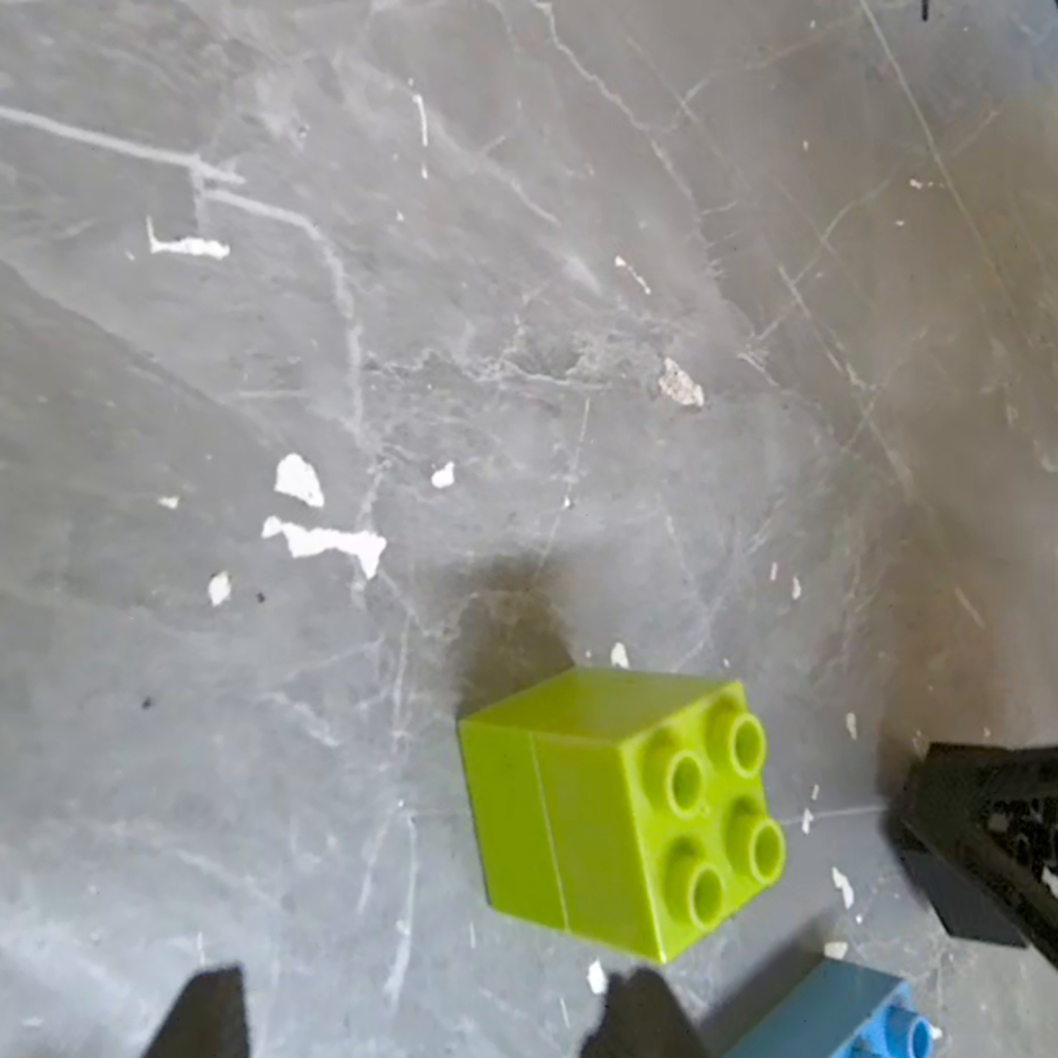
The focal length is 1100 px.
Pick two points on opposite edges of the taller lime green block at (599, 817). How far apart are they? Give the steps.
Actual span: about 4.7 cm
Opposite edges: (479, 840), (762, 788)
Span in pixels = sqrt((762 - 479)^2 + (840 - 788)^2) = 288 px
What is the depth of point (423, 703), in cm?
18.8
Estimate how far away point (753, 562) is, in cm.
25.1
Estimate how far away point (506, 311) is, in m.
0.21
